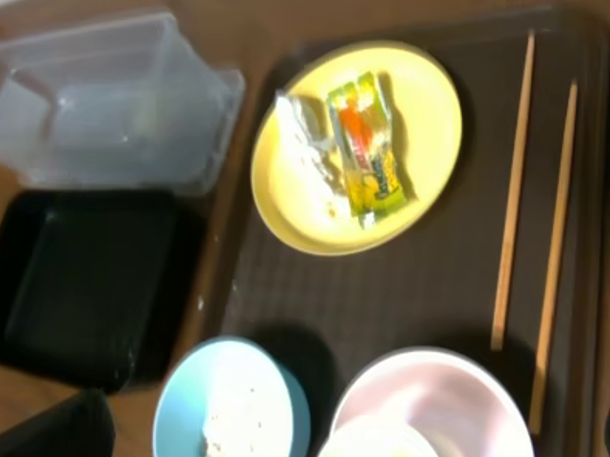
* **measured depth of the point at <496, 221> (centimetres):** 34
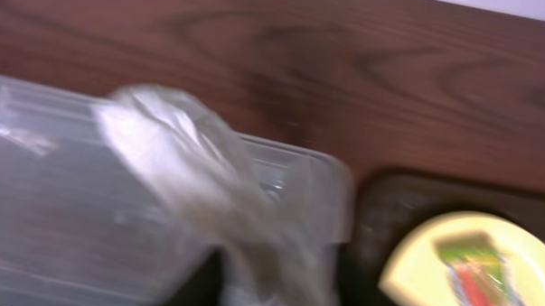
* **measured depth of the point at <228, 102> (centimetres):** 28
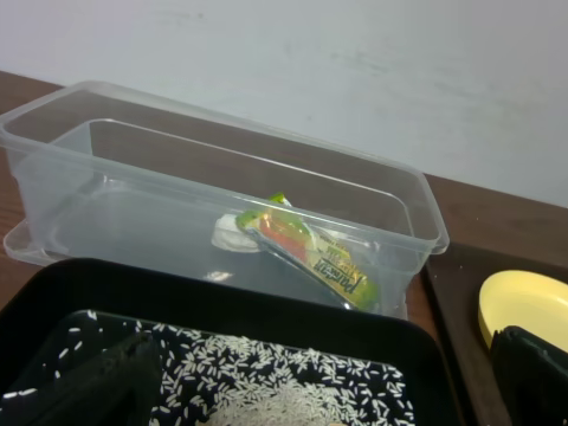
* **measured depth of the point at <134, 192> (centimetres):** 26
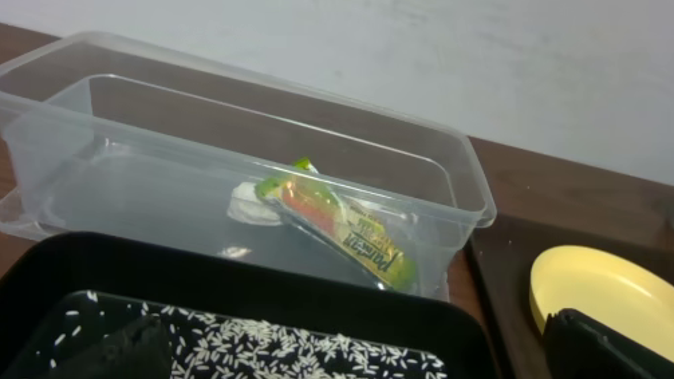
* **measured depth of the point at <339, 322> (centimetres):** 28
